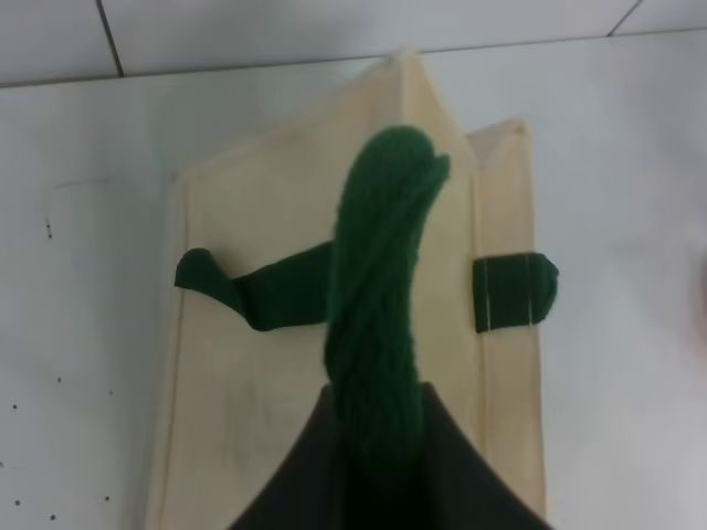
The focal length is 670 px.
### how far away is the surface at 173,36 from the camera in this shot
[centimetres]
~46.9 centimetres

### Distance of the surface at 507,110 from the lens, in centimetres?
~54.8 centimetres

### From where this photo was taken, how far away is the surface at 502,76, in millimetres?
~553 millimetres

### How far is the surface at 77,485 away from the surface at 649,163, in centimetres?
~49.5 centimetres

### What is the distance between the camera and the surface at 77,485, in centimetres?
~43.9 centimetres

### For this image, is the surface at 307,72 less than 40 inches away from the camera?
yes

